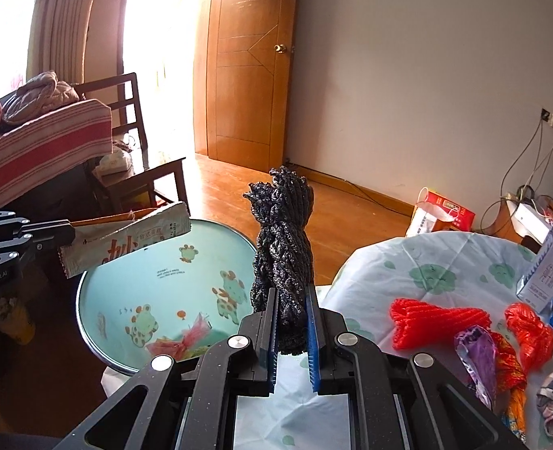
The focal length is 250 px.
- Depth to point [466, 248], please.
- 28.0 centimetres
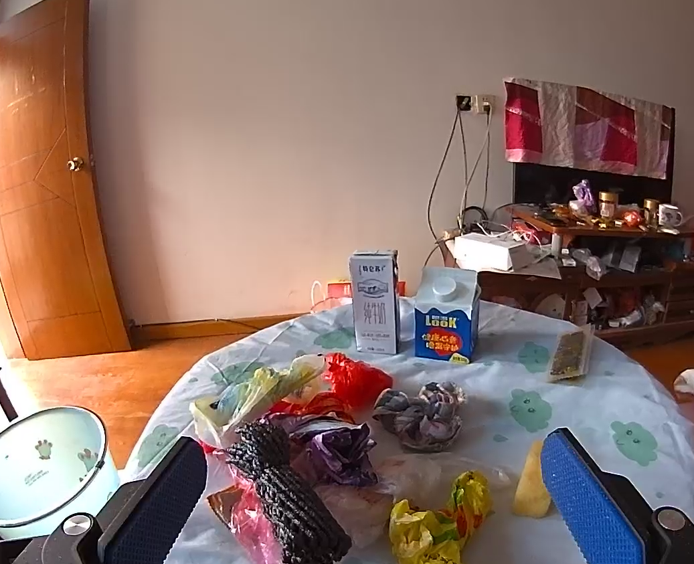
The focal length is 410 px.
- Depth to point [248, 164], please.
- 175.7 centimetres
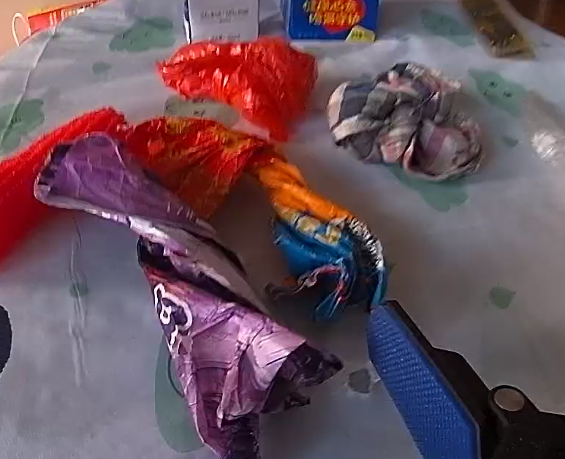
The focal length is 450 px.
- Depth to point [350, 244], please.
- 16.5 centimetres
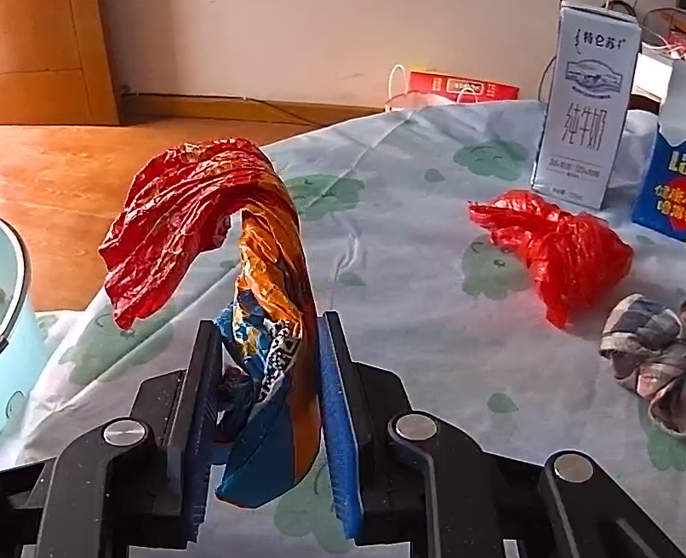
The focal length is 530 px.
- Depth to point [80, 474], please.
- 6.5 centimetres
